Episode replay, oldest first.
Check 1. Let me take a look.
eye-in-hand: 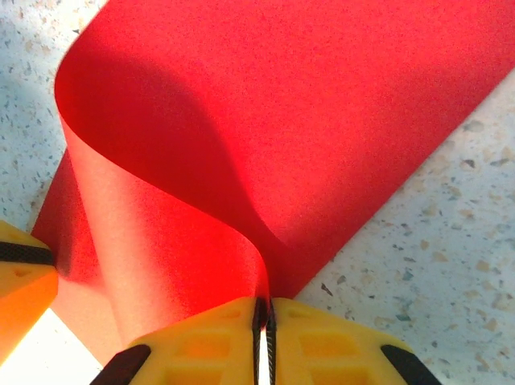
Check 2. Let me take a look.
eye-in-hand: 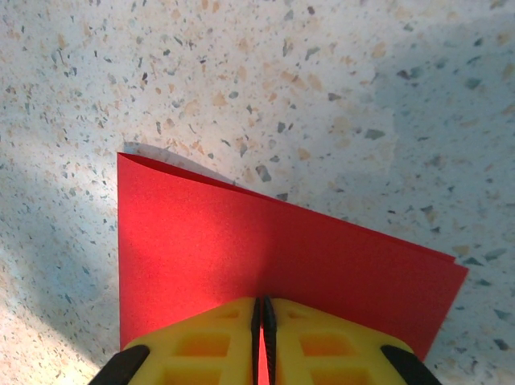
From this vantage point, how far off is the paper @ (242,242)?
88 mm

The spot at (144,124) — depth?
94 mm

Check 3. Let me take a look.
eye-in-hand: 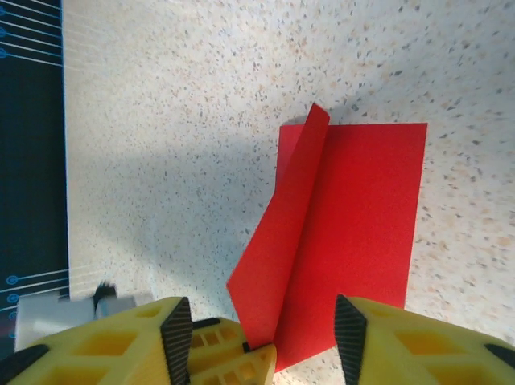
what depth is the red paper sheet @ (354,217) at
185 mm

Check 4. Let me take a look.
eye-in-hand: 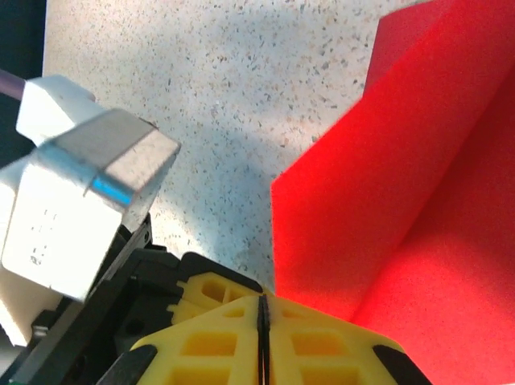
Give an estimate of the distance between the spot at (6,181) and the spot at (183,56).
193 mm

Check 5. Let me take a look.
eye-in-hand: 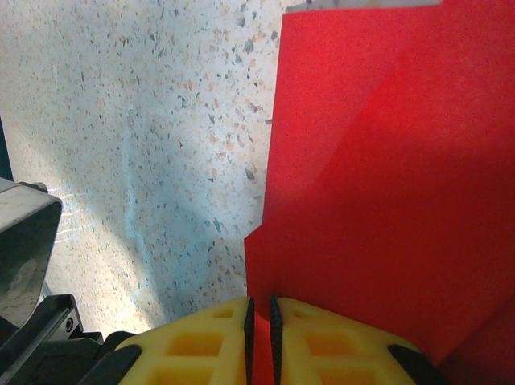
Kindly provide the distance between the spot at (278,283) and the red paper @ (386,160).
46 mm

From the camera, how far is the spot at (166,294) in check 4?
121 mm

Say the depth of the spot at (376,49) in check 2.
62 mm

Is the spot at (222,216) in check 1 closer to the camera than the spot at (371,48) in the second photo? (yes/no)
no

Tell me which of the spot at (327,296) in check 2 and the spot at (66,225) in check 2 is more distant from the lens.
the spot at (66,225) in check 2

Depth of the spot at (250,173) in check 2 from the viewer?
83 mm

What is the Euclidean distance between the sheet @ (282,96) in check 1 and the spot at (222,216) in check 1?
38 mm

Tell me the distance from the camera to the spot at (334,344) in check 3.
198 mm

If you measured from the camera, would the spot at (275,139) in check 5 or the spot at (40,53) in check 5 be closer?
the spot at (275,139) in check 5

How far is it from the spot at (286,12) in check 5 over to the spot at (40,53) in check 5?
246 mm

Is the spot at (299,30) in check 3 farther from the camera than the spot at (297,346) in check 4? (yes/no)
yes

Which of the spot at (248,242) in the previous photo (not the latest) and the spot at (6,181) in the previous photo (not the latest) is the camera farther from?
the spot at (248,242) in the previous photo (not the latest)

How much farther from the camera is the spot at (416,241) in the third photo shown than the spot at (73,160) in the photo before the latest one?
94 mm

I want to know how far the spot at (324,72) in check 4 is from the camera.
151 mm

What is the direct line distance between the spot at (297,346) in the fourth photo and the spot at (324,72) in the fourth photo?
126 mm

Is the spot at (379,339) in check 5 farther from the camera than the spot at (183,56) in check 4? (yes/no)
no

